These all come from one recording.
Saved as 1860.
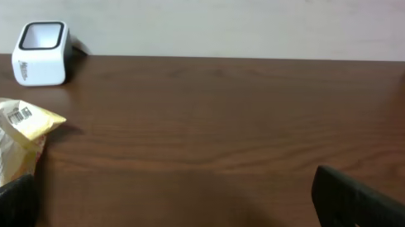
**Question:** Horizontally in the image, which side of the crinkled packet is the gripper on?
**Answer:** Right

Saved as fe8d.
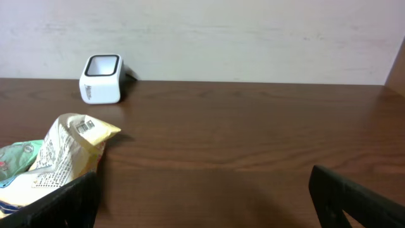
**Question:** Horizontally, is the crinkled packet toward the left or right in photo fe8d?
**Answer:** Left

